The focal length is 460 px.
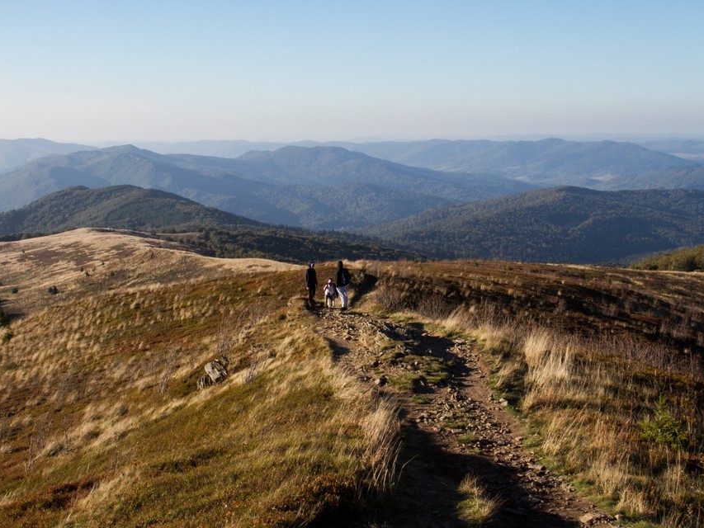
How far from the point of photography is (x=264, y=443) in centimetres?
806

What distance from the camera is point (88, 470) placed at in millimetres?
10751

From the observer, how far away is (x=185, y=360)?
1967 centimetres

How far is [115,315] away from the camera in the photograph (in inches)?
1219

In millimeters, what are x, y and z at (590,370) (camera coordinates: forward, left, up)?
(11746, -5961, -2659)

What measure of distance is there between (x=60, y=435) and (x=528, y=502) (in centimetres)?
1456

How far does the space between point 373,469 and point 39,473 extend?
9.94 metres

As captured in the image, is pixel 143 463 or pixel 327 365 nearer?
pixel 143 463

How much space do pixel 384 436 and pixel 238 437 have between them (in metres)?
3.11

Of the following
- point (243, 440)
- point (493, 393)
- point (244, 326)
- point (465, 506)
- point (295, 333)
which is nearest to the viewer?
point (465, 506)

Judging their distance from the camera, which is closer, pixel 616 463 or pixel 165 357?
pixel 616 463

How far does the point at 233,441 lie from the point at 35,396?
17.2 metres

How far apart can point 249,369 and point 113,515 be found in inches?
290

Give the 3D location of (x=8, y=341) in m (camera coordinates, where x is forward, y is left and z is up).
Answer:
(31.53, 23.73, -5.35)

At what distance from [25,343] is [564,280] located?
124 ft

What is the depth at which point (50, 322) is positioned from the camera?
33137 mm

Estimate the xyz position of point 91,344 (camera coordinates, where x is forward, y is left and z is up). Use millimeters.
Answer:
(27139, 15456, -4780)

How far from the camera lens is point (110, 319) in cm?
3055

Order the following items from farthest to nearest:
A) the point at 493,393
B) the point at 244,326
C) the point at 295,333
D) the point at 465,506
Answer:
the point at 244,326, the point at 295,333, the point at 493,393, the point at 465,506

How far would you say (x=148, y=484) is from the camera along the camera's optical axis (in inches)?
296

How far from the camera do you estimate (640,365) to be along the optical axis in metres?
13.3

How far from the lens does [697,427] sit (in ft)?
29.6

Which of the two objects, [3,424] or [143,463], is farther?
[3,424]
